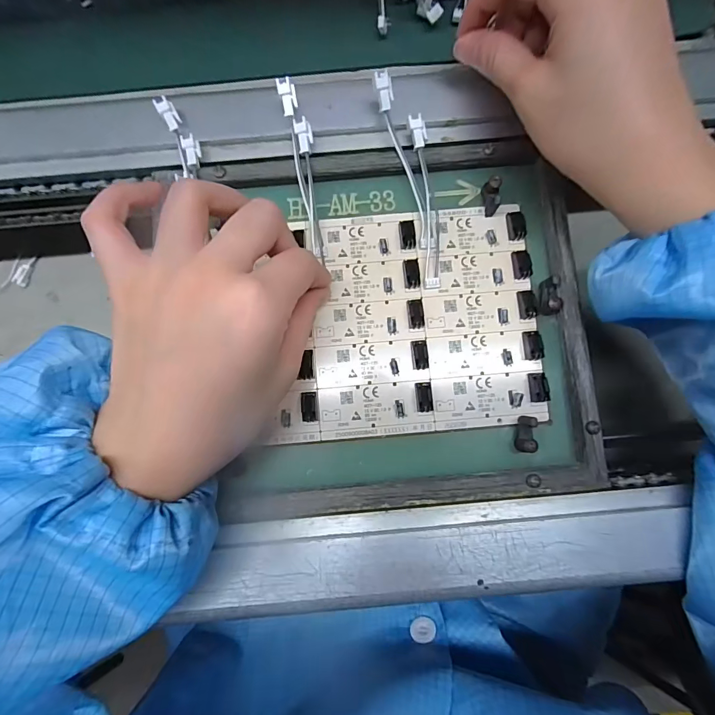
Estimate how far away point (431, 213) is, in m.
0.222
